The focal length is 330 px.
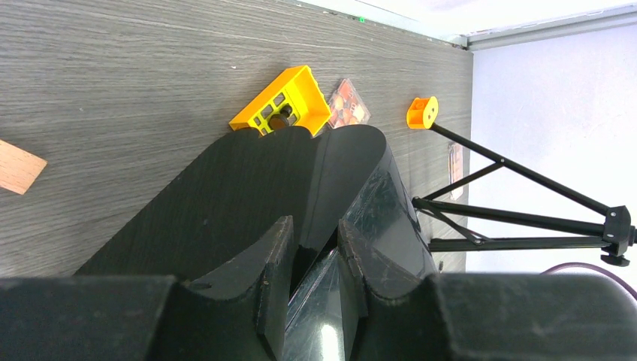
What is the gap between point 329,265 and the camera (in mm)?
148

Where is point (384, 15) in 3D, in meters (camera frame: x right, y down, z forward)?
(0.104, -0.261, 0.505)

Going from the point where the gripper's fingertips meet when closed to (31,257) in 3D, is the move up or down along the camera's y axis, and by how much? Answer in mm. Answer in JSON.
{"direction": "down", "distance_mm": 32}

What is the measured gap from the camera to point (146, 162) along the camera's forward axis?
0.260 metres

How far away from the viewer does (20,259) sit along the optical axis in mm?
209

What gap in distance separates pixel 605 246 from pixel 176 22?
0.549 metres

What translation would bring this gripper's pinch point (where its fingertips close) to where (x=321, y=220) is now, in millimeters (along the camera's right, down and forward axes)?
(4, 1, 10)

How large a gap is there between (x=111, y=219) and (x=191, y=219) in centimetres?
7.8

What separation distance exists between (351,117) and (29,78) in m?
0.328

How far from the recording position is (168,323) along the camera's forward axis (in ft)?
0.105

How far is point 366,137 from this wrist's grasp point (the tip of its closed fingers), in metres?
0.083

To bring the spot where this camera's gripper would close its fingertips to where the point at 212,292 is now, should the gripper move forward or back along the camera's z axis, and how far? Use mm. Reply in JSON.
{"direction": "back", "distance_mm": 109}

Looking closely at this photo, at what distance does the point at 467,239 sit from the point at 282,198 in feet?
1.206

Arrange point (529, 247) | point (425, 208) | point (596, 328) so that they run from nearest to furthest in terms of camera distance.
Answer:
point (596, 328) < point (529, 247) < point (425, 208)

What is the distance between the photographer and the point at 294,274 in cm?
13.9

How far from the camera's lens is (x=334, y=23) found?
408 mm

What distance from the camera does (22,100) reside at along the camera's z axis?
0.661 ft

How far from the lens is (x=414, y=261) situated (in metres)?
0.217

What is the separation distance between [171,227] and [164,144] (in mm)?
85

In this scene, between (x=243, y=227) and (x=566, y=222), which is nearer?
(x=243, y=227)

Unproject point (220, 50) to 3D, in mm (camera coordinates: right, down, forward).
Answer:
(-90, -122, 297)

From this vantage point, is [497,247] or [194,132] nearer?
[194,132]

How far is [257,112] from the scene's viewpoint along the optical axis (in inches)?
11.94

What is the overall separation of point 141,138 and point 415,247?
8.78 inches

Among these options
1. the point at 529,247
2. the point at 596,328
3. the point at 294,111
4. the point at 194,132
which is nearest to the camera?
the point at 596,328

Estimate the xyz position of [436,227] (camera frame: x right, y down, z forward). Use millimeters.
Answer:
(258, 98, 709)
